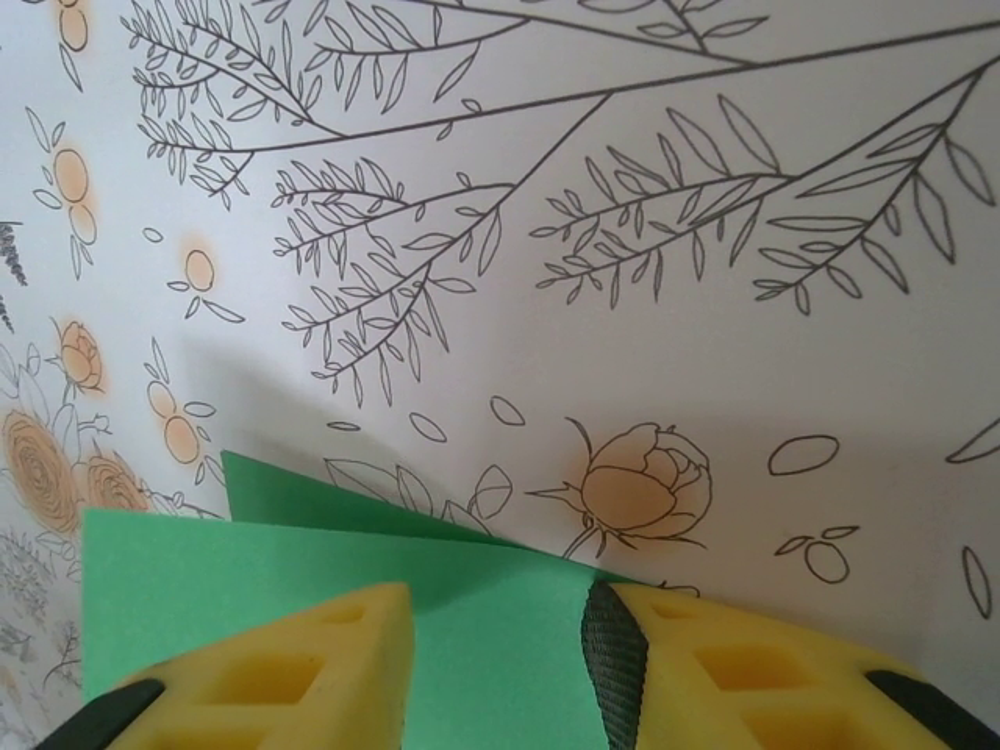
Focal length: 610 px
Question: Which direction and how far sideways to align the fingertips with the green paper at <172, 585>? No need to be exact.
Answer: 60 millimeters to the left

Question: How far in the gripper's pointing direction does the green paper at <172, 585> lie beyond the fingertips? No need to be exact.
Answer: 12 millimeters

